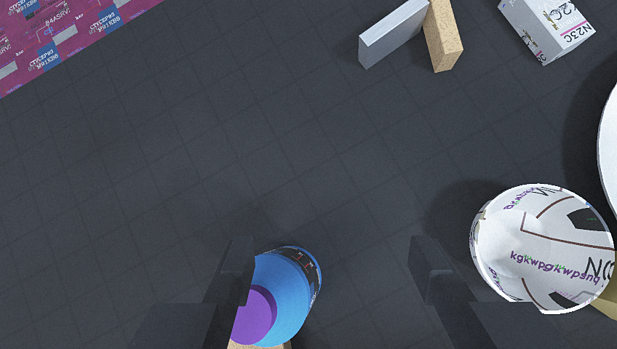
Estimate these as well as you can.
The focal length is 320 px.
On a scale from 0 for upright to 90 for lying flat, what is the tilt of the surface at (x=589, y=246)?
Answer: 15 deg.
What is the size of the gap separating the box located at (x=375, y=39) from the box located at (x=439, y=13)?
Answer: 4mm.
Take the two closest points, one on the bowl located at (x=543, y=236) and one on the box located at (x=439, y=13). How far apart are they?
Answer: 123mm.
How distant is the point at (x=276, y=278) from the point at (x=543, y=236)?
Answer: 231mm.
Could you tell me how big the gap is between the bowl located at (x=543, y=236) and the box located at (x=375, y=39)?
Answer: 161mm.
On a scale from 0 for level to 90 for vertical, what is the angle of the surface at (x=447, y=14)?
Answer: 0 deg.
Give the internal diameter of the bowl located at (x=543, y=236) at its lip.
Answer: 89mm.
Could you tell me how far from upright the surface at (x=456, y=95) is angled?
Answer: 90 deg.
